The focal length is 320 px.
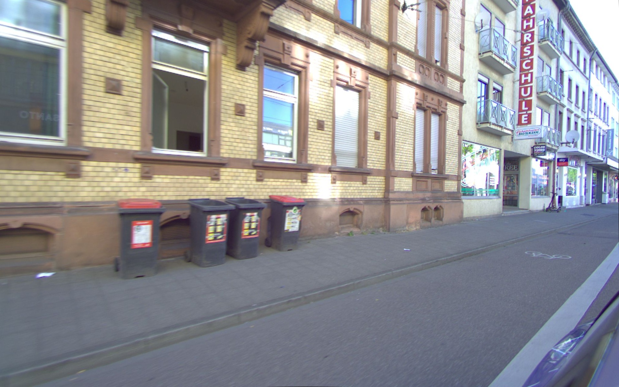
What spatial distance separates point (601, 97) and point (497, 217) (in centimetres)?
2738

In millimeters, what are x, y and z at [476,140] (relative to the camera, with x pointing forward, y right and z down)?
(13747, 7348, -2032)

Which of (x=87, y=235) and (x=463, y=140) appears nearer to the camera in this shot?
(x=87, y=235)

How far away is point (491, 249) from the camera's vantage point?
8.13m

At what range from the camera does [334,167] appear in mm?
8088

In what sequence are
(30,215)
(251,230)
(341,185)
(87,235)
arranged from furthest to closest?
(341,185) → (251,230) → (87,235) → (30,215)

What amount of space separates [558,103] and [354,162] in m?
20.4

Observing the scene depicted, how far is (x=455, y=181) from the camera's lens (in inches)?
478

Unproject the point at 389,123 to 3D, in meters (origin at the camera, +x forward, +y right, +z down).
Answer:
(9.56, 2.51, -1.90)

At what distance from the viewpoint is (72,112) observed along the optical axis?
15.6 feet

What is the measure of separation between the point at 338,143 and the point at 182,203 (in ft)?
14.5

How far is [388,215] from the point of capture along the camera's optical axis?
371 inches

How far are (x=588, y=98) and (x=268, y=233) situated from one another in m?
33.3

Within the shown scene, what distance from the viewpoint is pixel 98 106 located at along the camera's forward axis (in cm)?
495

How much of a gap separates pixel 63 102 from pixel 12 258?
2253 millimetres

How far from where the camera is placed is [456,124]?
1211 centimetres

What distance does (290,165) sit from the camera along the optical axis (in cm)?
721

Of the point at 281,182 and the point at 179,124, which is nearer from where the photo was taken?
the point at 281,182

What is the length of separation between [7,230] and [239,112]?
399 centimetres

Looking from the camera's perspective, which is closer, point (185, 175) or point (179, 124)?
point (185, 175)

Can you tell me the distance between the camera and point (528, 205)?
1860 cm

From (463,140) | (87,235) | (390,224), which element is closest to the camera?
(87,235)

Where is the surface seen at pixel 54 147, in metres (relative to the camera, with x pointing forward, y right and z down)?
(4.53, -3.55, -0.58)
